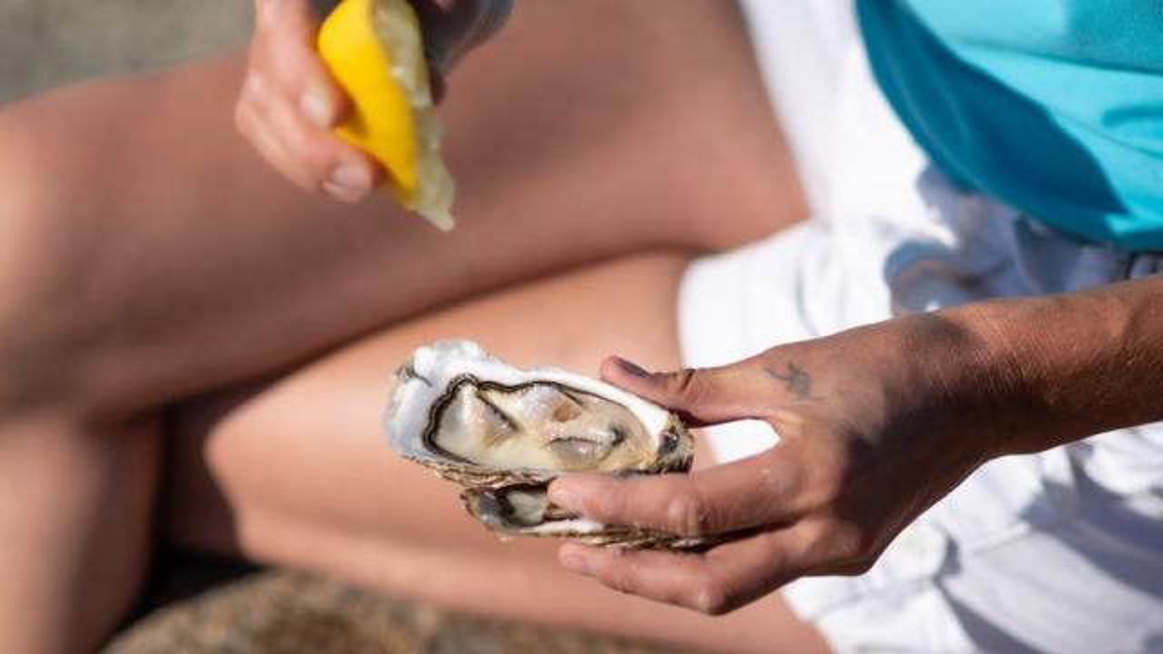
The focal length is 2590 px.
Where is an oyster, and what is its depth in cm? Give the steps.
Pixel: (527, 440)
Edge pixels: (393, 396), (702, 542)
Size in the image = sqrt((702 - 393)^2 + (542 - 396)^2) = 342 px
Physical size ≈ 9.8 cm
Distance = focal length * physical size / size in the image = 2590 * 9.8 / 342 = 74.2 cm
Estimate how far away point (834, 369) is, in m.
0.682
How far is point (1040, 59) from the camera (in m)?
0.831
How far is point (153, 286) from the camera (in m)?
0.875
